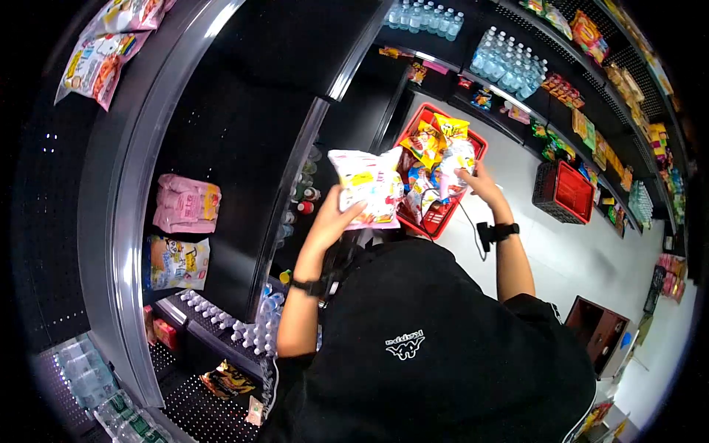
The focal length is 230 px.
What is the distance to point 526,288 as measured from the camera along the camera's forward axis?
34.8 centimetres

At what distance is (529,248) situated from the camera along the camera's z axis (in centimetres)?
136.1

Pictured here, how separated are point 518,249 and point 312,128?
570 millimetres

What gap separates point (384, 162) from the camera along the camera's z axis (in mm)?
408

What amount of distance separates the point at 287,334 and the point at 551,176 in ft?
6.027

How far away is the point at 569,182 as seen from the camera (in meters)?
1.058

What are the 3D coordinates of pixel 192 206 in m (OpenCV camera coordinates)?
(-0.411, -0.059, 0.449)

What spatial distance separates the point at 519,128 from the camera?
128.6cm

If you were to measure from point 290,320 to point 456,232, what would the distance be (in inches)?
49.74

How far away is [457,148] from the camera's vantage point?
0.491m

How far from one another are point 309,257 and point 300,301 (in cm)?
8.6

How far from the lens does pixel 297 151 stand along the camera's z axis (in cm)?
54.7

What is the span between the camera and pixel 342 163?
40.9 cm

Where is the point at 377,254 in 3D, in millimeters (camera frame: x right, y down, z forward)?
(41, 53, 505)

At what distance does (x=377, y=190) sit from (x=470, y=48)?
4.893 feet

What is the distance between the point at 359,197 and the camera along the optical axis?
0.428m

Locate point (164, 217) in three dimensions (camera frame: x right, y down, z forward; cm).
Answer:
(-44.0, -3.0, 37.2)
